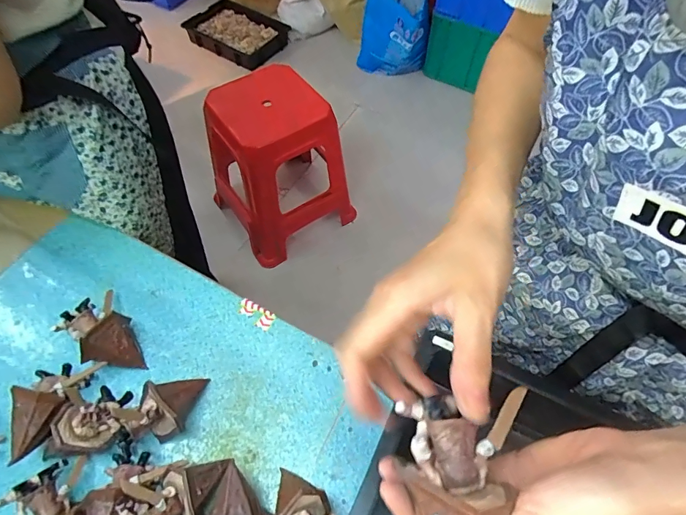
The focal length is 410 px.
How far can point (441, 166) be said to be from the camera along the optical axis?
1.72 metres

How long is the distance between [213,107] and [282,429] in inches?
35.24

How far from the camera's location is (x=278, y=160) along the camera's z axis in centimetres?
110.2

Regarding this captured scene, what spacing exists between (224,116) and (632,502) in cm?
111.8

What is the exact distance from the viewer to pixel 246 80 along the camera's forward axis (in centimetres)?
110.8

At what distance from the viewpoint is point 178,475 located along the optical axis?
1.281ft

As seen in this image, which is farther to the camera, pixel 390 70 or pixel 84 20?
pixel 390 70

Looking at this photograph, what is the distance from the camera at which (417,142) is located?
67.48 inches

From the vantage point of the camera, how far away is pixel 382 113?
169.5cm

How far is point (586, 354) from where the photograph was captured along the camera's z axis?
390mm

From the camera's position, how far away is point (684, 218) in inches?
8.10

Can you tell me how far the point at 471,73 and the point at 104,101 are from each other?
5.244 ft

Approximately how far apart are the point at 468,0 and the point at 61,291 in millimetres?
1623

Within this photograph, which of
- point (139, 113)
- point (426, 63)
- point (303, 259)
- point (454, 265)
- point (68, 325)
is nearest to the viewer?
point (454, 265)

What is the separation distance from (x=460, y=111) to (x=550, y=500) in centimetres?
172.9

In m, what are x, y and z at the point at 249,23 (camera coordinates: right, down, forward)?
(-0.413, -1.030, 1.814)

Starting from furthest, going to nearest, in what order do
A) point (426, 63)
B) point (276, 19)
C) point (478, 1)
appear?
point (276, 19) > point (426, 63) > point (478, 1)

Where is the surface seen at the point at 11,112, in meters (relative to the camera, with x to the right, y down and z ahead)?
(-0.305, -0.134, 0.380)

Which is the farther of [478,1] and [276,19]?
[276,19]

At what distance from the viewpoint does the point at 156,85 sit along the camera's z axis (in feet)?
5.03

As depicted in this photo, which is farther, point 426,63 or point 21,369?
point 426,63

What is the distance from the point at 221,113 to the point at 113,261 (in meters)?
0.65

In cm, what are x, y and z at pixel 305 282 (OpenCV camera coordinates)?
(-12.6, 8.4, 137.8)
